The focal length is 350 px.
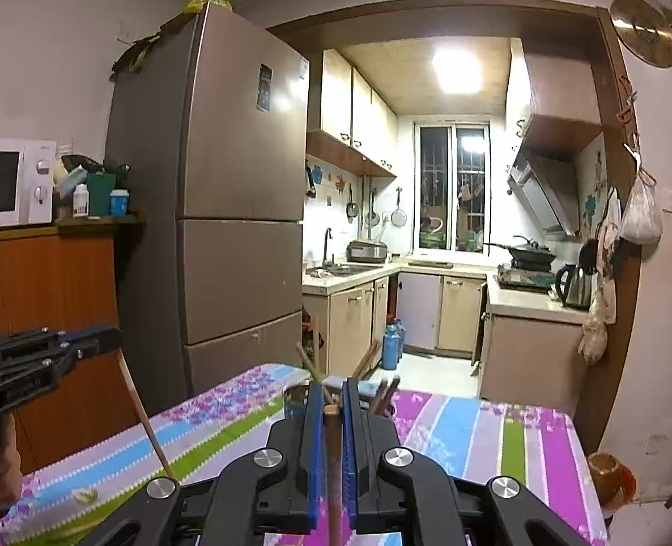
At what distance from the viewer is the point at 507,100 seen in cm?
234.1

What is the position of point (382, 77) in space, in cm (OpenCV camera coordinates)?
(36.4, -153.9, 242.4)

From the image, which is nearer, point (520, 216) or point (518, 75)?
point (518, 75)

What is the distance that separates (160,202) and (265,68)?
570 mm

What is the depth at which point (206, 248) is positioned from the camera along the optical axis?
92.0 cm

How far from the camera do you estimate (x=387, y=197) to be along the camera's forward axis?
3.443 metres

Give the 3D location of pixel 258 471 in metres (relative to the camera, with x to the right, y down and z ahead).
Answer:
(-0.018, 0.046, 0.070)

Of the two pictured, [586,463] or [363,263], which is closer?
[586,463]

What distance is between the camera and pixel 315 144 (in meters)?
2.212

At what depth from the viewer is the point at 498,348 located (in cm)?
141.7

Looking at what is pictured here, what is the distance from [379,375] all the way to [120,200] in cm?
218.3

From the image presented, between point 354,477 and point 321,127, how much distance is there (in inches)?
79.69

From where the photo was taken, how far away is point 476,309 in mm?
2741

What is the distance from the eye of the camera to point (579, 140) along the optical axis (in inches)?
55.45

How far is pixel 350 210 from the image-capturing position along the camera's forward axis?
3260 mm

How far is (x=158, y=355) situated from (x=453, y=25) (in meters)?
1.774

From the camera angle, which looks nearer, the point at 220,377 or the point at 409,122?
the point at 220,377

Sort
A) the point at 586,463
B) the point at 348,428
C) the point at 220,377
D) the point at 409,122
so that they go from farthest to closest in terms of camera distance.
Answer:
the point at 409,122, the point at 220,377, the point at 586,463, the point at 348,428

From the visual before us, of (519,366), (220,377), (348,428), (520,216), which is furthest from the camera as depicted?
(520,216)

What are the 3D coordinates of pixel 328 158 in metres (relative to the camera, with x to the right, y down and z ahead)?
(-0.057, -0.893, 2.619)

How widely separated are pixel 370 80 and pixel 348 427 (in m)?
2.899

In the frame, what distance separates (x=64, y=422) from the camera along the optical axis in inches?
27.94

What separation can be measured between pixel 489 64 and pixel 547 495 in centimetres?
252.4
